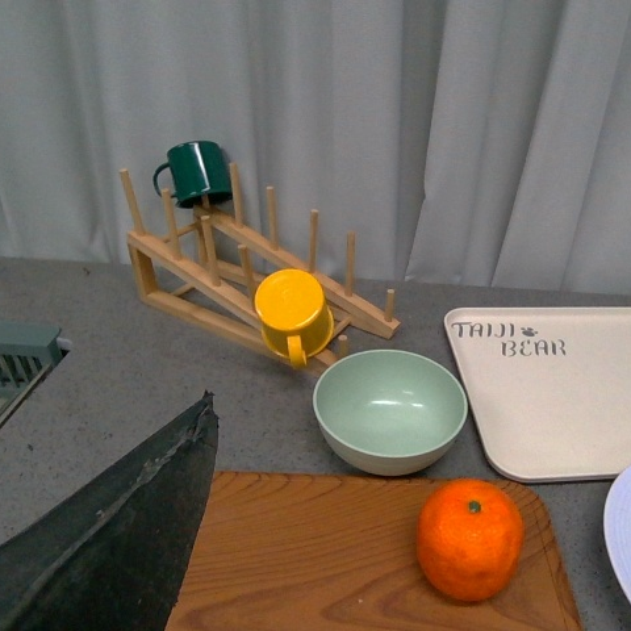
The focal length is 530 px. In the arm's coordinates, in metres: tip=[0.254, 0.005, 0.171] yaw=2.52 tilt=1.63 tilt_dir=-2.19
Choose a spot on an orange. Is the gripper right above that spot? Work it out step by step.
Orange: at (472, 539)
Where the gripper would land: below the image
Error right in the image ≈ 0.051 m
Error up in the image ≈ 0.150 m
Image right, in the arm's axes = (cos(yaw), sin(yaw)) = (cos(2.52), sin(2.52)) = (-0.813, 0.582)
Image up, in the arm's axes = (-sin(yaw), cos(yaw)) = (-0.582, -0.813)
Move = error right * image right + error up * image up = 0.051 * (-0.813, 0.582) + 0.150 * (-0.582, -0.813) = (-0.129, -0.092) m
Target = tip + move = (0.254, 0.005) + (-0.129, -0.092) = (0.125, -0.087) m
Distance to move = sqrt((-0.129)^2 + (-0.092)^2) = 0.158 m
Lined up (within 0.02 m)? 0.158 >= 0.02, so no
